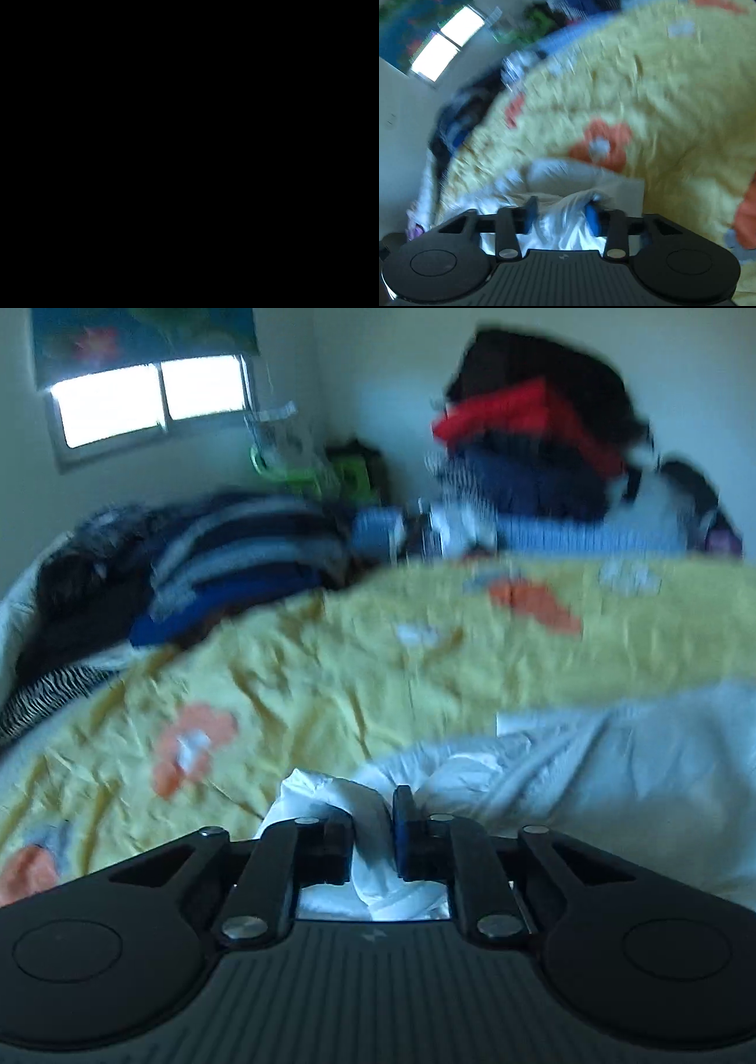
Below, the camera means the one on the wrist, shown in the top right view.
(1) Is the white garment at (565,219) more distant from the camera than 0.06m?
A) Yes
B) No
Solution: A
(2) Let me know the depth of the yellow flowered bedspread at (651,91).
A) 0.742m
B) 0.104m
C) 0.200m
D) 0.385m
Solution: C
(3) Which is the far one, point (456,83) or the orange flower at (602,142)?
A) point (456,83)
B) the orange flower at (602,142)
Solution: A
